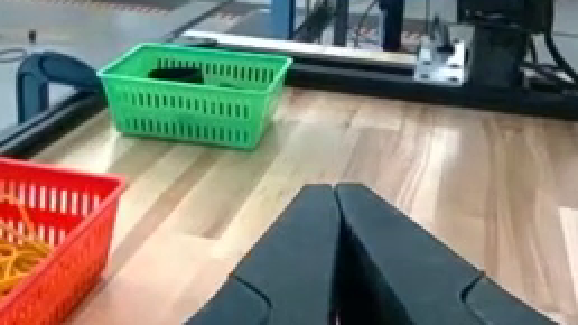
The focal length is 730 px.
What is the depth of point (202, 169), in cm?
58.2
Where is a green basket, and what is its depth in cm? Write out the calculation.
Pixel: (216, 113)
Edges: (105, 84), (276, 104)
Apparent size = √((276 − 105)² + (104 − 84)²) = 172 px
Physical size ≈ 14.7 cm
Distance = focal length × physical size ÷ apparent size = 730 × 14.7 ÷ 172 = 62.4 cm
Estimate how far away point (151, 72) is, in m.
0.71
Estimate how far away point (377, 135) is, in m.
0.67
